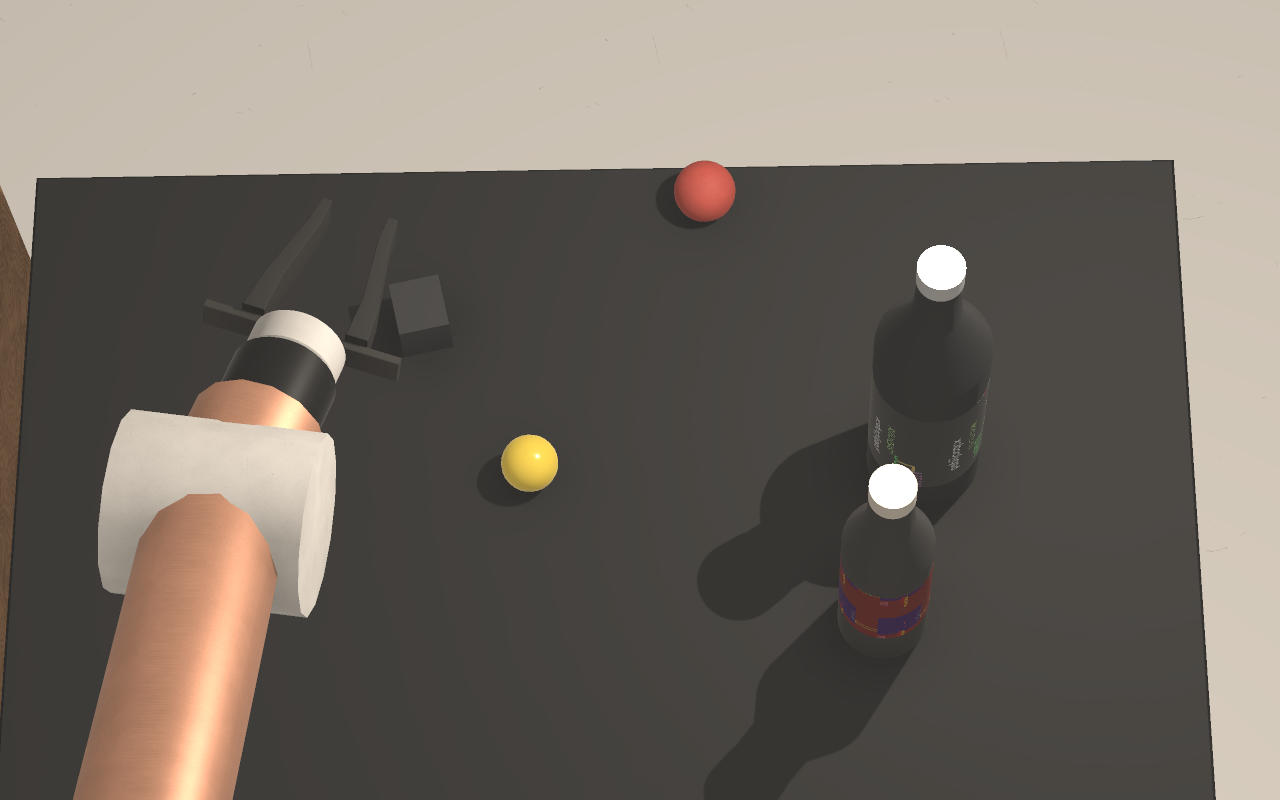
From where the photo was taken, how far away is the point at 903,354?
2.38 meters

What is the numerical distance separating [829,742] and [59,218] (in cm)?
66.3

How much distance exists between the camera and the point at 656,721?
8.247ft

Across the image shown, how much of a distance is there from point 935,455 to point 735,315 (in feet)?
0.71

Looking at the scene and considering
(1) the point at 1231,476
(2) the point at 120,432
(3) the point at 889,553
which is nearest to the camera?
(2) the point at 120,432

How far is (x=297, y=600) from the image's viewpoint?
2180mm

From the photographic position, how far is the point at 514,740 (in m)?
2.51

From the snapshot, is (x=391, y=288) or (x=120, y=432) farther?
(x=391, y=288)

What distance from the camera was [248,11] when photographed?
378.4 cm

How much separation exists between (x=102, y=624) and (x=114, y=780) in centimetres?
59.4

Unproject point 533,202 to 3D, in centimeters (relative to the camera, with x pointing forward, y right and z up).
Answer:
(266.9, -7.5, 13.9)

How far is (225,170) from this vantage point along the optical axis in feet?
12.18

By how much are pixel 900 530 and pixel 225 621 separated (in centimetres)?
47.7

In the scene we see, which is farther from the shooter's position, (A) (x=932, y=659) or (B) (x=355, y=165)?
(B) (x=355, y=165)

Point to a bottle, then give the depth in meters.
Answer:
(886, 567), 2.387 meters

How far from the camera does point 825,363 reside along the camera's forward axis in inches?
102.88

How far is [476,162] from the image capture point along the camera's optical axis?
3709 millimetres

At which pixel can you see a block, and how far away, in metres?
[421, 315], 2.595 metres

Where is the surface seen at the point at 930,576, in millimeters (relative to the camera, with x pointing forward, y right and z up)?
(2436, 186, -113)
